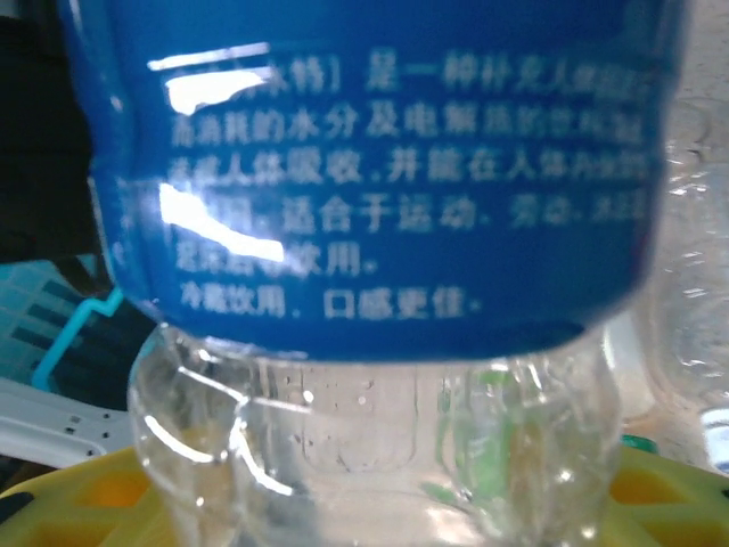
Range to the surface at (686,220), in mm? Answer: Around 285 mm.
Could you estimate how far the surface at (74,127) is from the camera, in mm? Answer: Roughly 104 mm.
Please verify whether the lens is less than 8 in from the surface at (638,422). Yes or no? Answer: No
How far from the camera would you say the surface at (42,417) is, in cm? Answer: 39.0 cm.
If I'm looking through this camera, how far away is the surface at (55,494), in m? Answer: It's about 0.062 m away.
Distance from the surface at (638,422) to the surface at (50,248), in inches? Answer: My estimate is 11.5 in.
